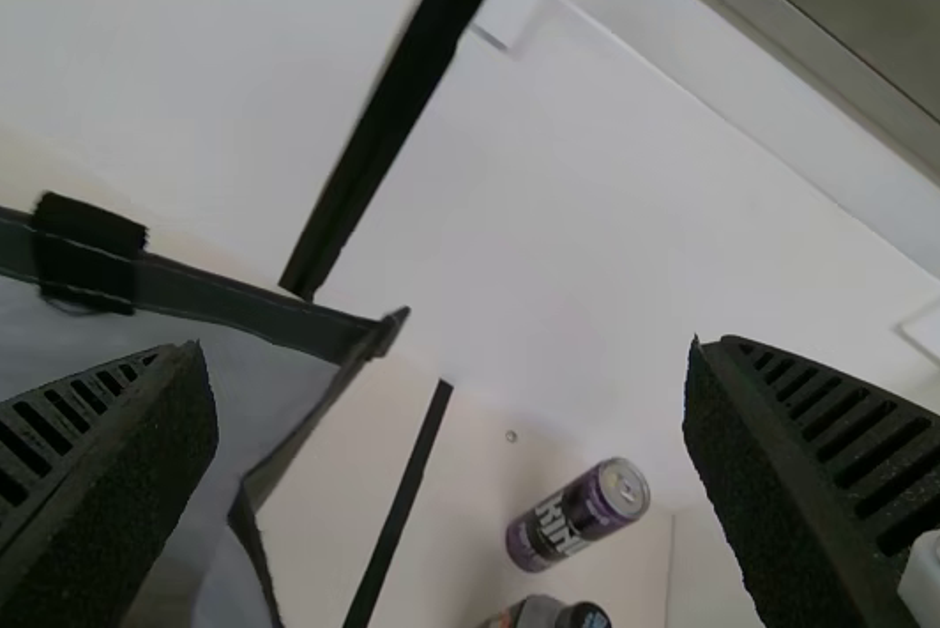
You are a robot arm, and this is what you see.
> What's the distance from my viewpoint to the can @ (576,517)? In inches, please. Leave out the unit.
23.5
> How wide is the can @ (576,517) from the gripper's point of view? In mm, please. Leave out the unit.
54
